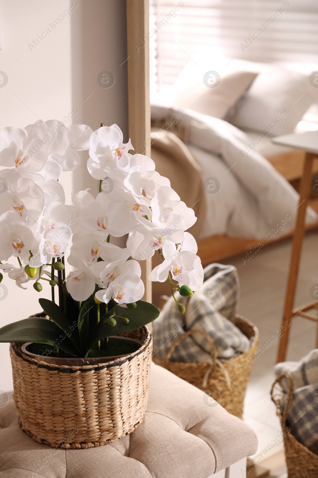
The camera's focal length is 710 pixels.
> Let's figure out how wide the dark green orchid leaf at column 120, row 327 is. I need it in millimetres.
51
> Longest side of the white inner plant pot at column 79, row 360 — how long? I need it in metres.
0.214
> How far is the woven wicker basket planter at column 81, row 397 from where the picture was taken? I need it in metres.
1.240
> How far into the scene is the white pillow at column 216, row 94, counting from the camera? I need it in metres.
3.664
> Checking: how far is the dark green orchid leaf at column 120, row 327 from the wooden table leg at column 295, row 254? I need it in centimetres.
123.9
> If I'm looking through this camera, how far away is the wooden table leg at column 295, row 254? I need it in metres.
2.381
